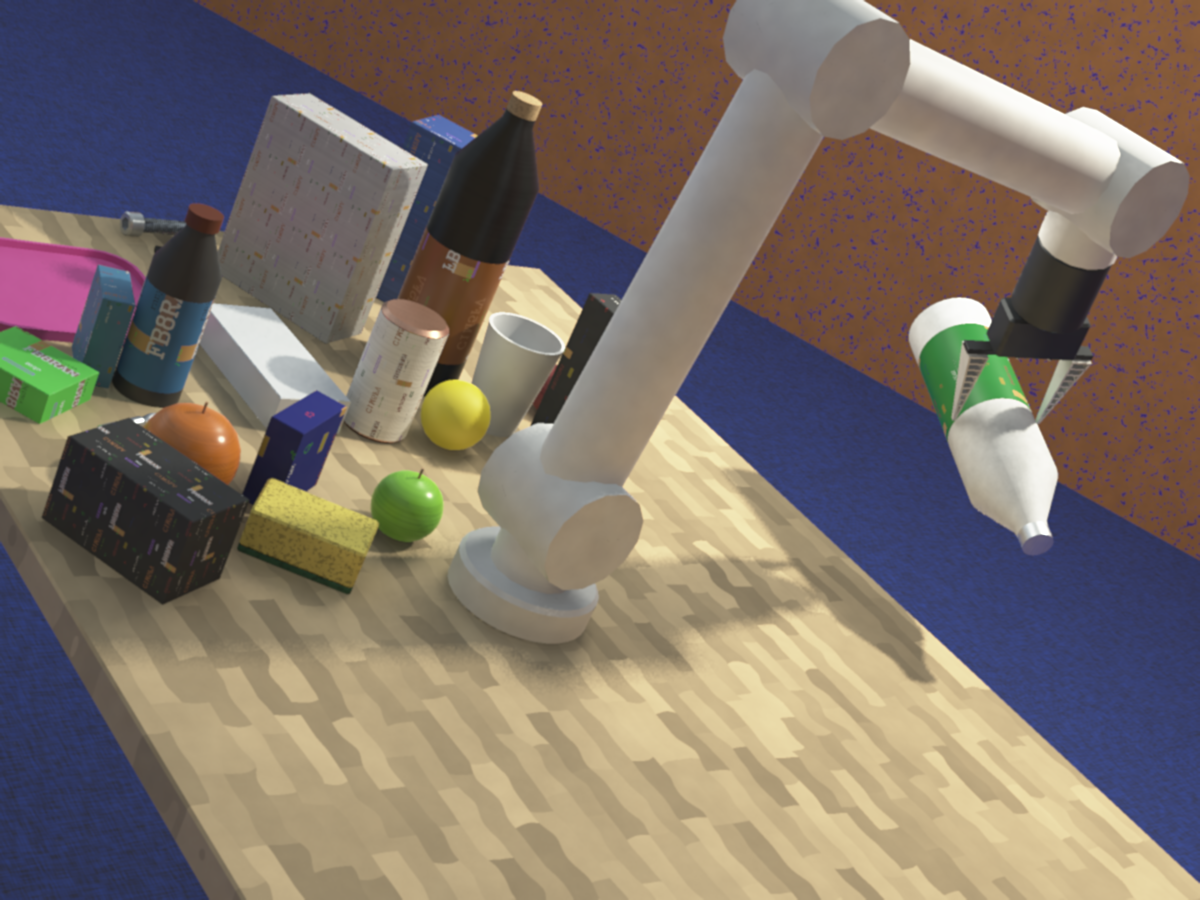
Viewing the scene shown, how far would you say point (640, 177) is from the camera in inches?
193.70

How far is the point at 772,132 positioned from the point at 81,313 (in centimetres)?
68.9

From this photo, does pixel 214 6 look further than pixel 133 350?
Yes

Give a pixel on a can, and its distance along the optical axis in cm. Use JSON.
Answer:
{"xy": [394, 370], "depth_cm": 162.9}

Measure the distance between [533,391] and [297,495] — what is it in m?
0.38

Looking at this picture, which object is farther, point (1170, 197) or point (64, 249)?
point (64, 249)

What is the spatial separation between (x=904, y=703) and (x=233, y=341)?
700mm

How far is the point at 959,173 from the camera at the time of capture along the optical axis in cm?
459.5

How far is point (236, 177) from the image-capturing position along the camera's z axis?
4.20m

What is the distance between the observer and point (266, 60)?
508.1cm

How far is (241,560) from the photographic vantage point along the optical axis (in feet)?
4.59

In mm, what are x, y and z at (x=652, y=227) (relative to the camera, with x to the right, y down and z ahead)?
(145, -615, 4944)

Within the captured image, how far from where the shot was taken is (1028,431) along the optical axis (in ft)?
5.74

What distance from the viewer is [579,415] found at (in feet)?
4.66

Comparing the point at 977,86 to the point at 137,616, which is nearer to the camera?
the point at 137,616

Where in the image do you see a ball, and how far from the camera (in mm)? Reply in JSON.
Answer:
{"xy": [455, 415], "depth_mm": 1671}

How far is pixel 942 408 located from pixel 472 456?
0.48m

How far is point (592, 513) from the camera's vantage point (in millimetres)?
1422

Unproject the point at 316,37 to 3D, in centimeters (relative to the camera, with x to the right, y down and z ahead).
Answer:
(-82.1, -119.4, 517.9)
